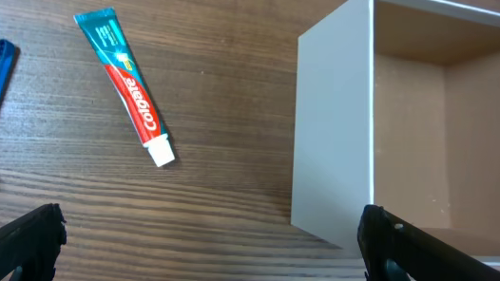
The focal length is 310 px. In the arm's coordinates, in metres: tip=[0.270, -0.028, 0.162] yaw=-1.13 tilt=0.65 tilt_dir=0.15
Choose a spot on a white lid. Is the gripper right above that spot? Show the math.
White lid: pixel (160, 148)
Going straight down, the gripper lands at: (167, 182)
Error right in the image: about -0.008 m
Error up in the image: about 0.028 m
Image right, in the arm's axes = (cos(yaw), sin(yaw)) = (cos(-1.13), sin(-1.13)) = (0.427, -0.904)
Image up, in the arm's axes = (-sin(yaw), cos(yaw)) = (0.904, 0.427)
Move = error right * image right + error up * image up = -0.008 * (0.427, -0.904) + 0.028 * (0.904, 0.427) = (0.022, 0.019) m
Target = tip + move = (0.270, -0.028) + (0.022, 0.019) = (0.292, -0.009) m
Distance to move = sqrt(0.022^2 + 0.019^2) = 0.029 m
Lined up (within 0.02 m)? 0.029 >= 0.02, so no
